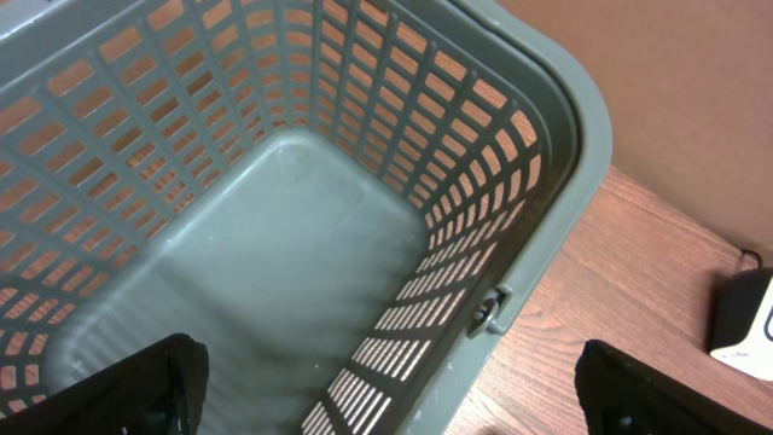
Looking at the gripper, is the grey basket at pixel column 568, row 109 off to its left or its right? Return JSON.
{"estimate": "right"}
